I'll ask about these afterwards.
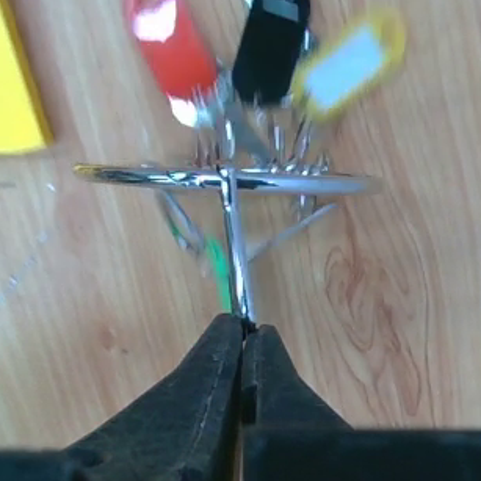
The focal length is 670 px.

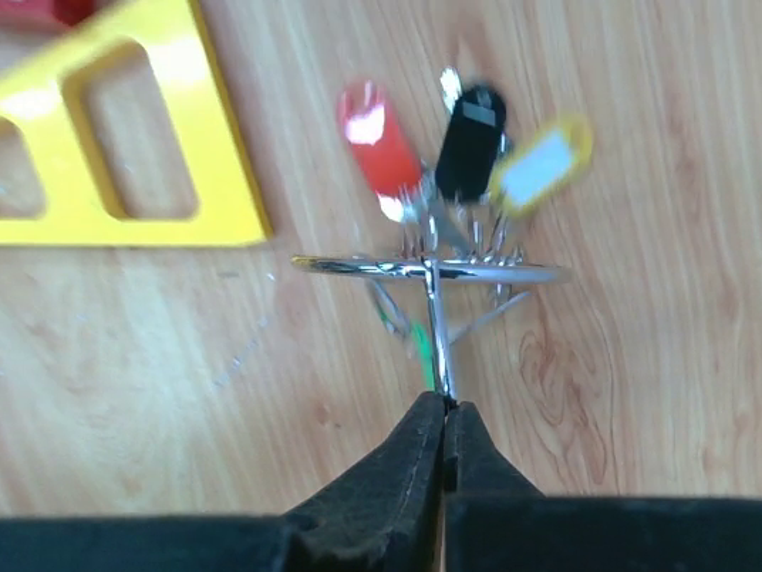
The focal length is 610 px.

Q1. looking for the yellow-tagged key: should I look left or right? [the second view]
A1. right

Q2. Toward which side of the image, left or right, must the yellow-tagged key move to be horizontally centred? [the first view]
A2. left

